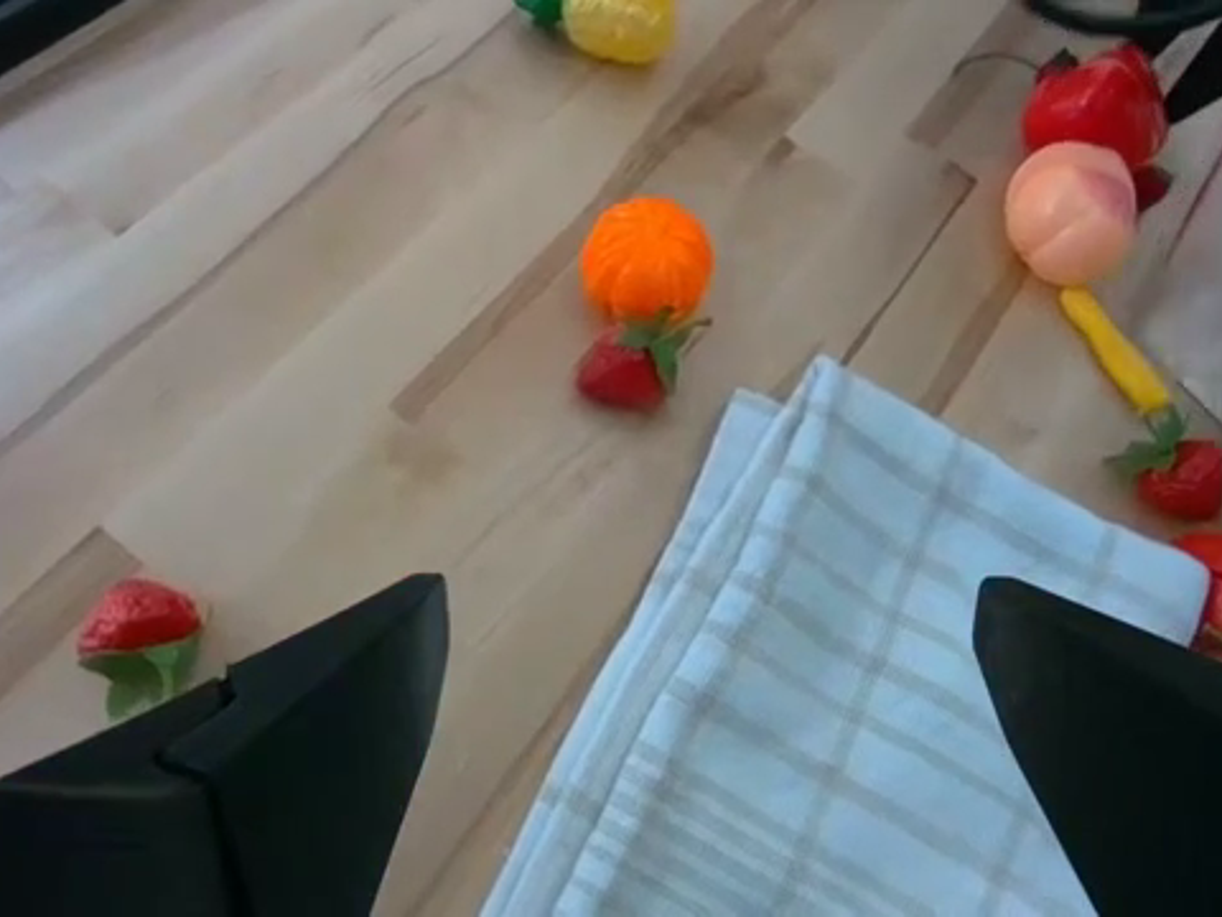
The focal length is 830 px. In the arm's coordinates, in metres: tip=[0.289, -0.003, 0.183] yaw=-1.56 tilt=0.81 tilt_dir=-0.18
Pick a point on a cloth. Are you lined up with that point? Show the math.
Cloth: at (782, 780)
Going straight down, the gripper lands at: (576, 753)
Gap right in the picture ~ 0.064 m
Gap up in the picture ~ -0.008 m
Picture right, in the arm's axes = (cos(yaw), sin(yaw)) = (cos(-1.56), sin(-1.56)) = (0.011, -1.000)
Picture up, in the arm's axes = (-sin(yaw), cos(yaw)) = (1.000, 0.011)
Move = gap right * picture right + gap up * picture up = 0.064 * (0.011, -1.000) + (-0.008) * (1.000, 0.011) = (-0.007, -0.064) m
Target = tip + move = (0.289, -0.003) + (-0.007, -0.064) = (0.282, -0.067) m
Distance to move = sqrt((-0.007)**2 + (-0.064)**2) = 0.064 m
Lined up (within 0.02 m)? 0.064 >= 0.02, so no
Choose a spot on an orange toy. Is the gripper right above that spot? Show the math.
Orange toy: at (647, 253)
Going straight down, the gripper lands at: (576, 753)
Gap right in the picture ~ 0.019 m
Gap up in the picture ~ 0.179 m
Picture right, in the arm's axes = (cos(yaw), sin(yaw)) = (cos(-1.56), sin(-1.56)) = (0.011, -1.000)
Picture up, in the arm's axes = (-sin(yaw), cos(yaw)) = (1.000, 0.011)
Move = gap right * picture right + gap up * picture up = 0.019 * (0.011, -1.000) + 0.179 * (1.000, 0.011) = (0.179, -0.017) m
Target = tip + move = (0.289, -0.003) + (0.179, -0.017) = (0.468, -0.020) m
Distance to move = sqrt(0.179**2 + (-0.017)**2) = 0.180 m
Lined up (within 0.02 m)? 0.180 >= 0.02, so no
